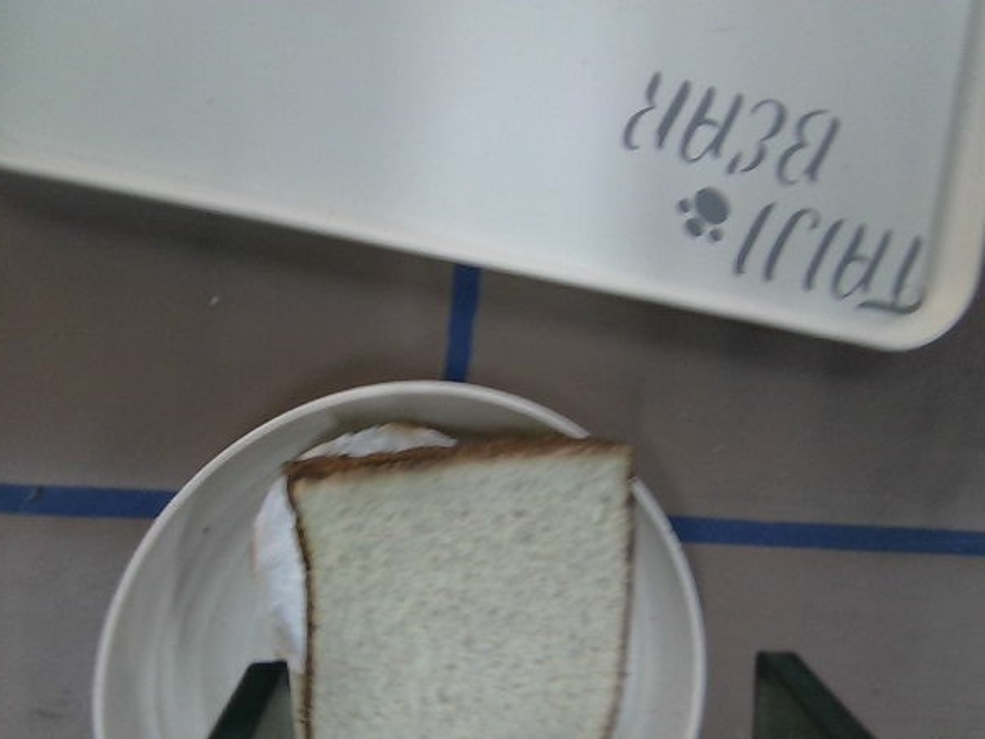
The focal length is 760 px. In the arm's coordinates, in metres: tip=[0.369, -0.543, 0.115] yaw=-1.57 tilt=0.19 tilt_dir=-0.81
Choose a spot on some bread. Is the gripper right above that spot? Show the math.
Bread: at (469, 564)
Going straight down, the gripper lands at: (470, 601)
Offset right in the picture ≈ 0.000 m
Offset up in the picture ≈ 0.011 m
Picture right, in the arm's axes = (cos(yaw), sin(yaw)) = (cos(-1.57), sin(-1.57)) = (0.001, -1.000)
Picture up, in the arm's axes = (-sin(yaw), cos(yaw)) = (1.000, 0.001)
Move = offset right × picture right + offset up × picture up = 0.000 × (0.001, -1.000) + 0.011 × (1.000, 0.001) = (0.011, 0.000) m
New position = tip + move = (0.369, -0.543) + (0.011, 0.000) = (0.380, -0.543) m
Distance to move = √(0.011² + 0.000²) = 0.011 m
Lined up (within 0.02 m)? 0.011 < 0.02, so yes
